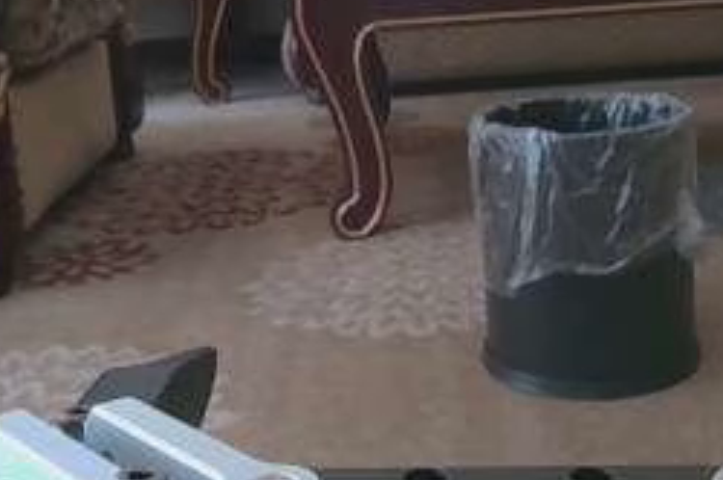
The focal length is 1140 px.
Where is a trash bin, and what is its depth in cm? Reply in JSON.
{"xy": [582, 180], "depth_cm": 105.5}
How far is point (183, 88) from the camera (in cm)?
316.9
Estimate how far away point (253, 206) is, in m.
1.890
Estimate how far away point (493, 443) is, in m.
1.020
